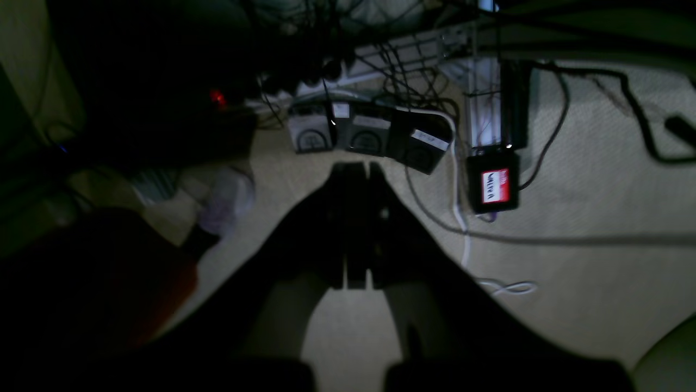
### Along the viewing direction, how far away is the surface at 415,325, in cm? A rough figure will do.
7 cm

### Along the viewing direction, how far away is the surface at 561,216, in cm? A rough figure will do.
56 cm

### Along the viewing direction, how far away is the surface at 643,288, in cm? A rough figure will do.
61 cm

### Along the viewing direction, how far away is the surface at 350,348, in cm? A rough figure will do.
74 cm

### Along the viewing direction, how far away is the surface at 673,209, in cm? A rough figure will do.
53 cm

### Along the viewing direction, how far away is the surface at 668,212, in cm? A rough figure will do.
53 cm

